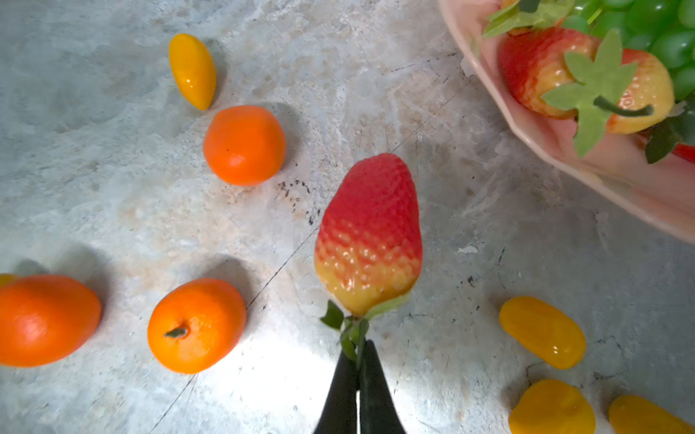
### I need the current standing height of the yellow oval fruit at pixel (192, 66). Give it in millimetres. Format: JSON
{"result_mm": 21}

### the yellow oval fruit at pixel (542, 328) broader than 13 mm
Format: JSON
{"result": true}

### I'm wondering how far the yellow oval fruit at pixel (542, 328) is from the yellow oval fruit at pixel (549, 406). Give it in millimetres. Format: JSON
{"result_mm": 34}

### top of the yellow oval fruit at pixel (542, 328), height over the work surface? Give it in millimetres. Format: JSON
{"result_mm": 20}

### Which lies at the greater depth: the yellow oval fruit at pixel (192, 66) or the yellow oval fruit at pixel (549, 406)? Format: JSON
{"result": "yellow oval fruit at pixel (192, 66)"}

